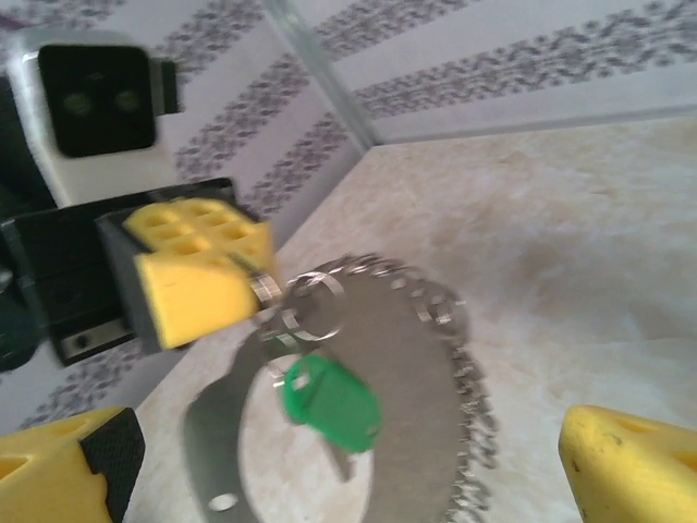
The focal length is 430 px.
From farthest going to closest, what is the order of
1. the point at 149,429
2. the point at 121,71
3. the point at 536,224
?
the point at 149,429
the point at 536,224
the point at 121,71

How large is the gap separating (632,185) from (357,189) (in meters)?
0.451

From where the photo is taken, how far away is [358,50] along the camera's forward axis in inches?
28.90

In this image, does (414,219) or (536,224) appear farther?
(414,219)

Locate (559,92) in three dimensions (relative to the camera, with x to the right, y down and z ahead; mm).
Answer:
(271, -224, 547)

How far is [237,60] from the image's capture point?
2.447ft

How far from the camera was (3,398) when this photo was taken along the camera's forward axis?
0.636m

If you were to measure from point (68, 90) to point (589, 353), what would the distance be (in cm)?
35.8

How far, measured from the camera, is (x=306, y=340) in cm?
14.6

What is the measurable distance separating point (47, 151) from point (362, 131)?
0.771 m

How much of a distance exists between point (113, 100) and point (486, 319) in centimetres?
34.6

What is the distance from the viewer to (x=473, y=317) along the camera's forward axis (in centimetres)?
41.8

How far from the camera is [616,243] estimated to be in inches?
14.83

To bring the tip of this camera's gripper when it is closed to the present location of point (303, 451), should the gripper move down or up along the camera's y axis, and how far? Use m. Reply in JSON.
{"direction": "down", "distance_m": 0.149}

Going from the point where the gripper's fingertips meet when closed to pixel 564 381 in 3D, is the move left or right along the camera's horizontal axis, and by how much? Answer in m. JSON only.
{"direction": "right", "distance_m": 0.163}

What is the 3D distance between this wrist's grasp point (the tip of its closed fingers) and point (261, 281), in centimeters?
6.2

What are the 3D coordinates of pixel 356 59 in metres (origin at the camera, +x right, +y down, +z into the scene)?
(0.014, -0.366, 0.755)

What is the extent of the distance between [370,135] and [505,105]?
0.330m

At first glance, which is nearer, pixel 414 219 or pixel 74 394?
pixel 414 219

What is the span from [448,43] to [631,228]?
0.378 meters

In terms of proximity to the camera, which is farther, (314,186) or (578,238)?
(314,186)

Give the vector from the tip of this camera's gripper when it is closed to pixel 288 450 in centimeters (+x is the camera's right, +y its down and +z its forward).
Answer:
(-6.3, 15.4, 34.4)

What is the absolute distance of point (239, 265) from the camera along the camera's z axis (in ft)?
0.467

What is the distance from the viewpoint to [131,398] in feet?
2.413

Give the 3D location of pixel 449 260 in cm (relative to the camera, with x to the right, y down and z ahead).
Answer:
(11.6, -0.6, 49.5)

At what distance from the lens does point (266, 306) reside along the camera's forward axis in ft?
0.461

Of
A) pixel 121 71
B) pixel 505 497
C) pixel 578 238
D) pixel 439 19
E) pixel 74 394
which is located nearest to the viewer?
pixel 121 71
